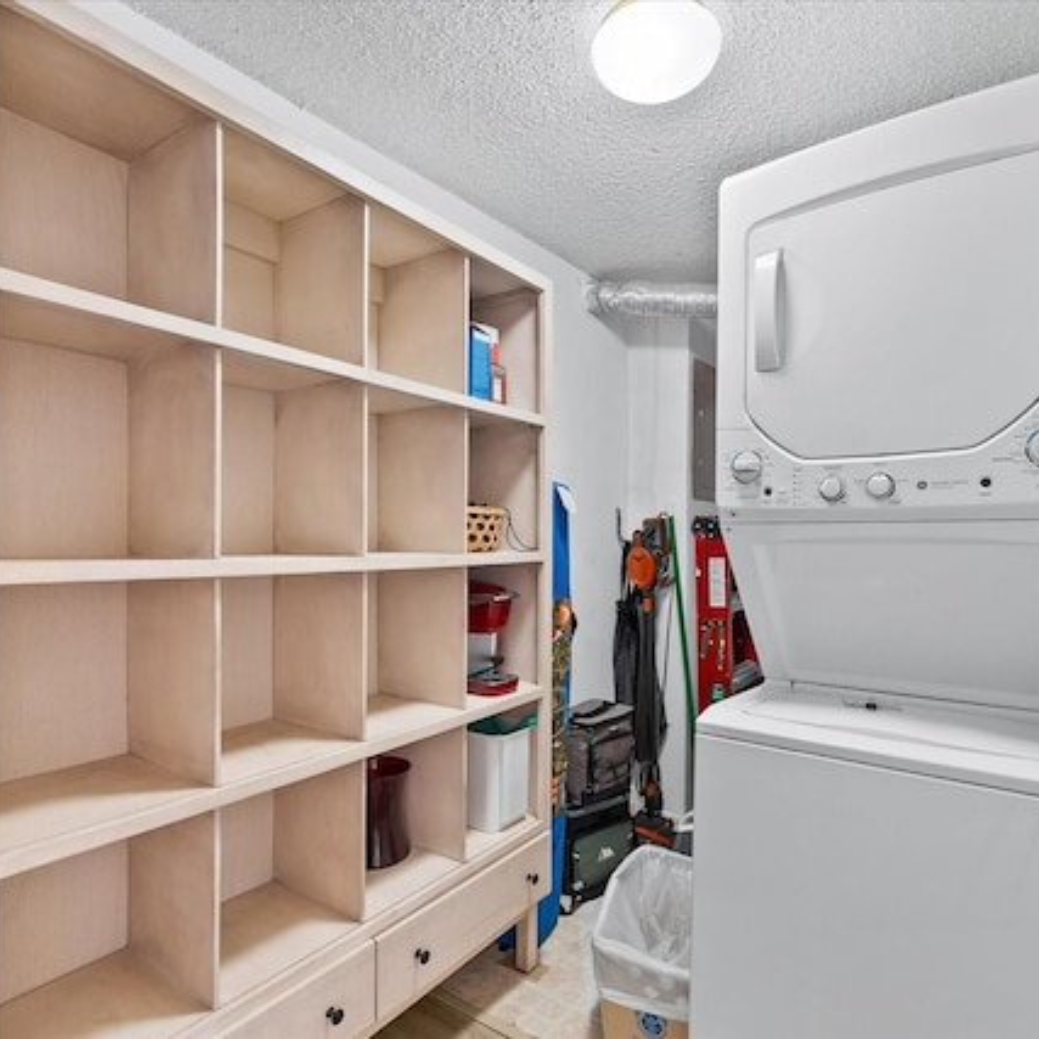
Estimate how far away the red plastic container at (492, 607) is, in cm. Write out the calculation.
Edge pixels: (491, 583), (491, 633)
Real size ~ 14.9 cm
Size in the image = 633 - 583 = 50 px
Focal length ~ 710 px
Distance = focal length * real size / size in the image = 710 * 14.9 / 50 = 211.6 cm
